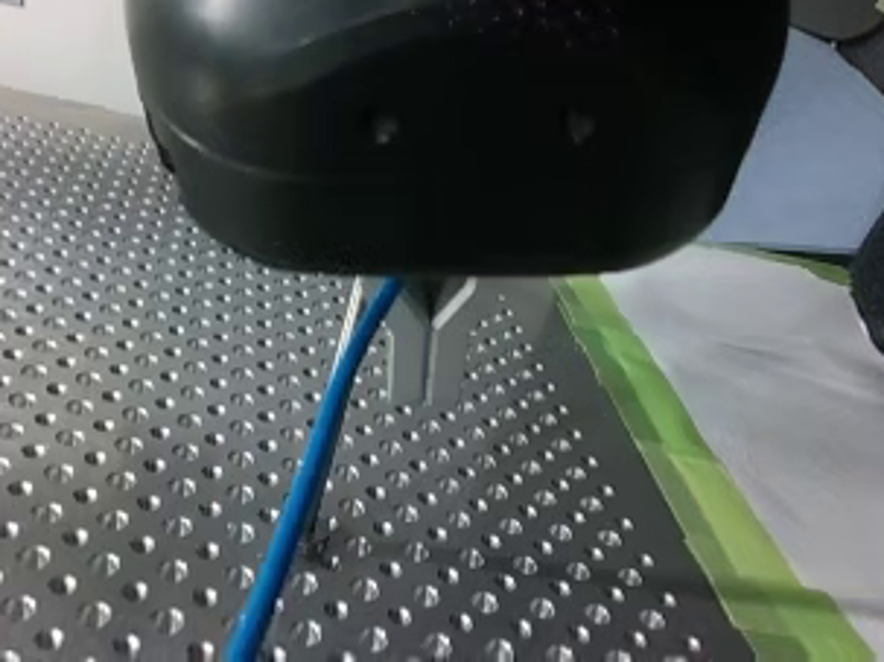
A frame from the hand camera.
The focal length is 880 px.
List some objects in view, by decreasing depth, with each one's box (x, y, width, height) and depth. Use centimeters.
- green tape: [703, 245, 149, 41], 77.4 cm
- green tape: [554, 277, 318, 382], 33.7 cm

